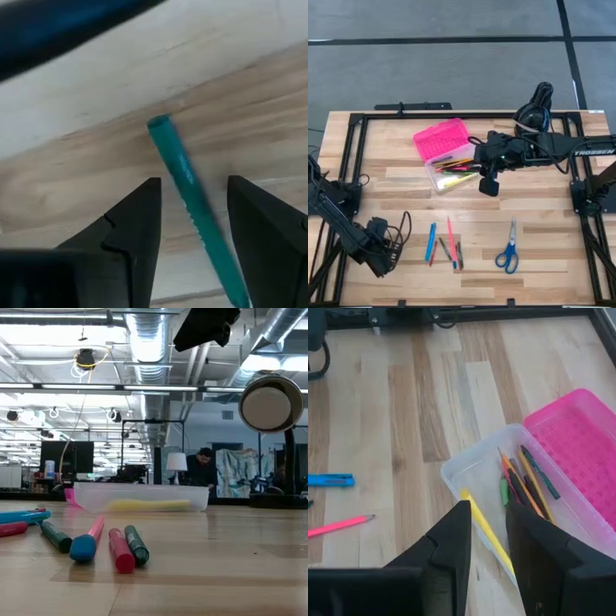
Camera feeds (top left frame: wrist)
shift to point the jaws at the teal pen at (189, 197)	2 millimeters to the left and 6 millimeters down
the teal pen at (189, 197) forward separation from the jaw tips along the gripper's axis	6 millimeters
